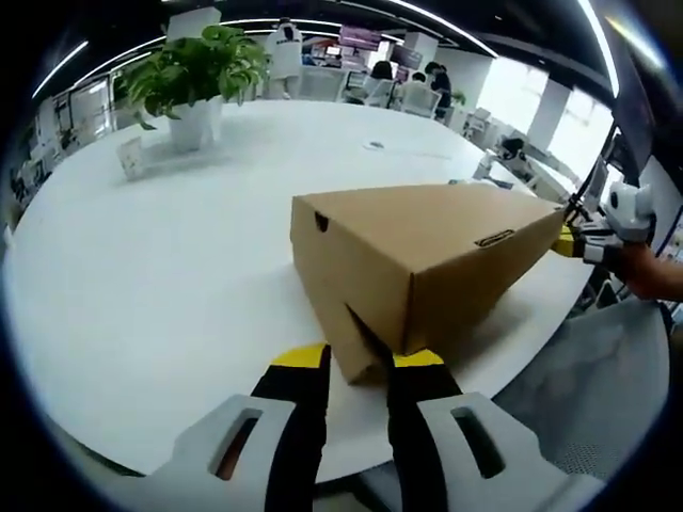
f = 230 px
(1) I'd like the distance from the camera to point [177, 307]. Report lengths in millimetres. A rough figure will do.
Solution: The estimated depth of point [177, 307] from the camera is 182 millimeters.
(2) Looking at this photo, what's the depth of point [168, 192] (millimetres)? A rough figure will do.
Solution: Point [168, 192] has a depth from the camera of 299 millimeters.
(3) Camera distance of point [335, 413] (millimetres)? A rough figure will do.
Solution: The estimated depth of point [335, 413] from the camera is 155 millimeters.
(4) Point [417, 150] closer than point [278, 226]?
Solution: no
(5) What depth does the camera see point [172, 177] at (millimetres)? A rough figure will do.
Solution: The camera sees point [172, 177] at a depth of 329 millimeters.
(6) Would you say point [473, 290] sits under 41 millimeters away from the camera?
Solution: no
